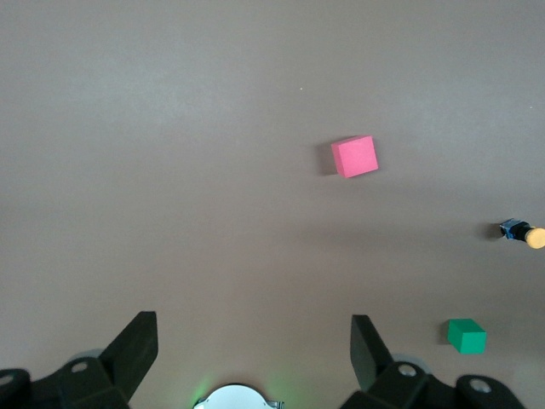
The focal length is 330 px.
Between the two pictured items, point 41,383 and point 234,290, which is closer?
point 41,383

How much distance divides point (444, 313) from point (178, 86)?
0.708 metres

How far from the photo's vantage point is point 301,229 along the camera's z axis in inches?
25.78

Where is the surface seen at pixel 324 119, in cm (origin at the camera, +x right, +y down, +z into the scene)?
(9.0, -16.3, 60.9)

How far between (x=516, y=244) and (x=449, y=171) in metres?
0.220

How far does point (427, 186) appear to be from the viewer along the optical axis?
25.32 inches

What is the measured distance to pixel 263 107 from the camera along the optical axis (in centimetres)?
60.1

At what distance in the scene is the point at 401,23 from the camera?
57.6 centimetres

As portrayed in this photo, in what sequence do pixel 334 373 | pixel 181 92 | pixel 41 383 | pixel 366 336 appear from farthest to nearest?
1. pixel 334 373
2. pixel 181 92
3. pixel 366 336
4. pixel 41 383

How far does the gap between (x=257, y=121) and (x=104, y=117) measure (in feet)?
0.915

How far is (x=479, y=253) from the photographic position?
678 mm

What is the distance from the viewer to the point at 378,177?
0.636 meters

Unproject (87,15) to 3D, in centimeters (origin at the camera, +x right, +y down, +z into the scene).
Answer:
(-32.1, -32.8, 55.8)

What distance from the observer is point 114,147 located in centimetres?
60.9

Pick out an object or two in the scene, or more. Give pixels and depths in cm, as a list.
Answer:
- button [523, 233]: 60.5 cm

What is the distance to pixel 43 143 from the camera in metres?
0.604

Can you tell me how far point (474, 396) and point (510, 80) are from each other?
2.293 ft
